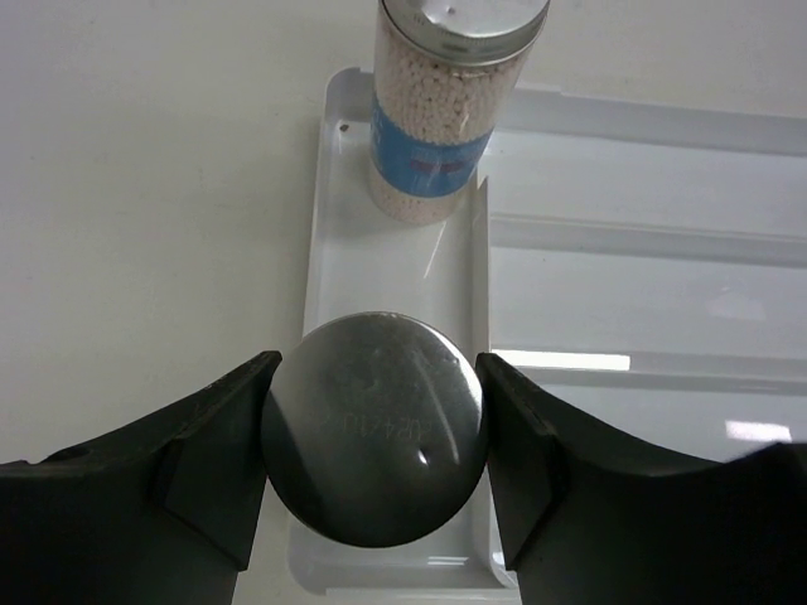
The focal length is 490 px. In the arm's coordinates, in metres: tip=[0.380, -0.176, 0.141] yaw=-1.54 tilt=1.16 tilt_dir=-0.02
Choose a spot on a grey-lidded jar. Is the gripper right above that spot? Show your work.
Grey-lidded jar: pixel (375, 417)
Going straight down, the gripper lands at: (378, 364)
Error right in the picture ≈ -0.003 m
Error up in the picture ≈ -0.018 m
Picture right, in the arm's axes = (cos(yaw), sin(yaw)) = (cos(-1.54), sin(-1.54)) = (0.031, -1.000)
Picture up, in the arm's axes = (-sin(yaw), cos(yaw)) = (1.000, 0.031)
Move = error right * picture right + error up * picture up = -0.003 * (0.031, -1.000) + (-0.018) * (1.000, 0.031) = (-0.018, 0.002) m
Goal = tip + move = (0.380, -0.176) + (-0.018, 0.002) = (0.362, -0.174) m
Length of the move = sqrt((-0.018)^2 + 0.002^2) = 0.018 m
Lined up (within 0.02 m)? 0.018 < 0.02, so yes
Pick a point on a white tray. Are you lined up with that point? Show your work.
White tray: pixel (631, 252)
Going straight down, the gripper lands at: (378, 364)
Error right in the picture ≈ 0.166 m
Error up in the picture ≈ 0.093 m
Picture right, in the arm's axes = (cos(yaw), sin(yaw)) = (cos(-1.54), sin(-1.54)) = (0.031, -1.000)
Picture up, in the arm's axes = (-sin(yaw), cos(yaw)) = (1.000, 0.031)
Move = error right * picture right + error up * picture up = 0.166 * (0.031, -1.000) + 0.093 * (1.000, 0.031) = (0.098, -0.163) m
Goal = tip + move = (0.380, -0.176) + (0.098, -0.163) = (0.478, -0.339) m
Length of the move = sqrt(0.098^2 + (-0.163)^2) = 0.190 m
Lined up (within 0.02 m)? 0.190 >= 0.02, so no
